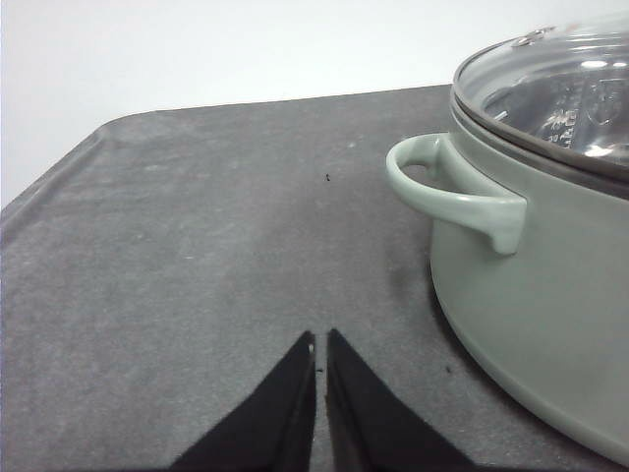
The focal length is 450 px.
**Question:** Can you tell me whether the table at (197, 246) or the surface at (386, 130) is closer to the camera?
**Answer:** the table at (197, 246)

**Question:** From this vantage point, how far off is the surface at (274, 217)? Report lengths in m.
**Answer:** 0.419 m

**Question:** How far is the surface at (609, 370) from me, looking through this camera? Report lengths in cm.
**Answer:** 16.4 cm

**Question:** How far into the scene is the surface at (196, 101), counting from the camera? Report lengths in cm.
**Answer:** 71.5 cm

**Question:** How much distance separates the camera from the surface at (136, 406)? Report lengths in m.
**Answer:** 0.256 m

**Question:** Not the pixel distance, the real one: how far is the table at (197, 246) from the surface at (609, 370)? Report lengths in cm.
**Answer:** 31.5 cm

